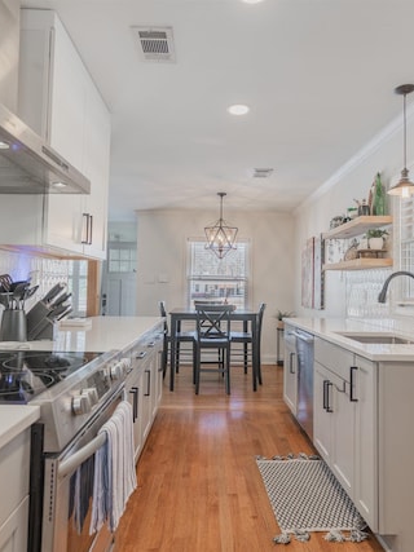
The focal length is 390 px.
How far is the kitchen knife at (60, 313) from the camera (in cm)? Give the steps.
Edge pixels: (48, 319), (70, 303)
Actual span across the view: about 14.8 cm
Span in pixels = sqrt((70 - 48)^2 + (319 - 303)^2) = 27 px
Depth = focal length * actual span / span in pixels = 390 * 14.8 / 27 = 213.8 cm
